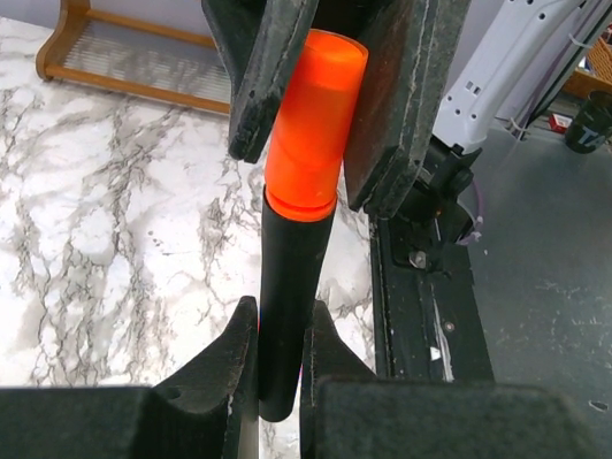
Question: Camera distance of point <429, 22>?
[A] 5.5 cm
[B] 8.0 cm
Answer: [B]

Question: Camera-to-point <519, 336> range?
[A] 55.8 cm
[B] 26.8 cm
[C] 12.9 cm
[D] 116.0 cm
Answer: [A]

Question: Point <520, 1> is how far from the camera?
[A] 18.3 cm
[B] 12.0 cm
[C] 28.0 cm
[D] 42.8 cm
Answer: [D]

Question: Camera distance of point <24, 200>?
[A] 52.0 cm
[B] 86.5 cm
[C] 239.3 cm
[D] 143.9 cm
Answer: [A]

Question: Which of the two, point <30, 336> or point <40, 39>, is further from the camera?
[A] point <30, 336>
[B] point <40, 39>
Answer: [B]

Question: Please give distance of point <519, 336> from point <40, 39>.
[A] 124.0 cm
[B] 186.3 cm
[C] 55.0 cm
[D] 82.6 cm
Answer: [D]

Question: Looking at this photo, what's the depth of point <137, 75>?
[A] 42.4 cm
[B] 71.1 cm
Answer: [B]

